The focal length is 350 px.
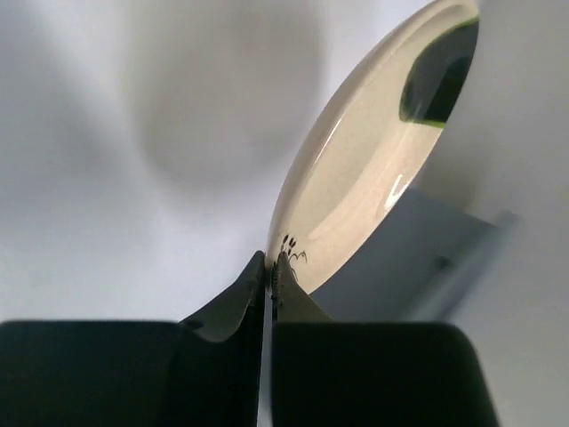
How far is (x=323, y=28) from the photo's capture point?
25.4 cm

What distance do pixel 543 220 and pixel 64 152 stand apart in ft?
1.683

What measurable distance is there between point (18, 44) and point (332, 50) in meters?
0.206

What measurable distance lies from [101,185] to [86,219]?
0.92 inches

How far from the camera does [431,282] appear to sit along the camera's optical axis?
1.106ft

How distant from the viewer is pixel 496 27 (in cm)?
37.9

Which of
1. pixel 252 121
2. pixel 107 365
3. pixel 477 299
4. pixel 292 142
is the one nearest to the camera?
pixel 107 365

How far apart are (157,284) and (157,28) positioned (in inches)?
7.31

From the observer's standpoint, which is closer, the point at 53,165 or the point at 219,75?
the point at 53,165

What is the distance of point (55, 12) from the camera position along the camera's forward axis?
0.484 feet

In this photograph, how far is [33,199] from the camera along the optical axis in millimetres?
181

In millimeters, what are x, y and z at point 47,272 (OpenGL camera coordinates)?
(-143, -34, -208)

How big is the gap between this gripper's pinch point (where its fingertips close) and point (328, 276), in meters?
0.064

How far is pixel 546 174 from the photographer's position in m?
0.410

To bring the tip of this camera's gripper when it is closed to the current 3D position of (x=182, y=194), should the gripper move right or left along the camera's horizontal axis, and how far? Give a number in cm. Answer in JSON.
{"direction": "left", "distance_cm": 6.6}

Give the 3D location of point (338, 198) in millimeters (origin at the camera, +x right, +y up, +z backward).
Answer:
(27, 9, -179)

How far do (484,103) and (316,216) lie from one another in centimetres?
37.2

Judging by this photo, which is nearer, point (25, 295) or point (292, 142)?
point (25, 295)

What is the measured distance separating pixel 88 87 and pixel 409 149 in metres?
0.171

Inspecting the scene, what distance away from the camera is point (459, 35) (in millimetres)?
153

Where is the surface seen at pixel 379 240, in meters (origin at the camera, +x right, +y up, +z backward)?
(0.104, -0.026, -0.385)

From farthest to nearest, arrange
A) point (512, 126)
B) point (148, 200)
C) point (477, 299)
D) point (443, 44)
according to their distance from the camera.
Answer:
point (477, 299) → point (512, 126) → point (148, 200) → point (443, 44)

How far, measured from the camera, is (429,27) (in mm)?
132

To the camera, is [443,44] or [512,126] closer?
[443,44]

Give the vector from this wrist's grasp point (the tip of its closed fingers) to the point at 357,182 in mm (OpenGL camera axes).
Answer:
(45, 35, -36)

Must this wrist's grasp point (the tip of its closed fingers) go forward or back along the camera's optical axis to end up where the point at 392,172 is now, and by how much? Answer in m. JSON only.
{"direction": "forward", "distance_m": 0.051}

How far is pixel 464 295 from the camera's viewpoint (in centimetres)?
59.3
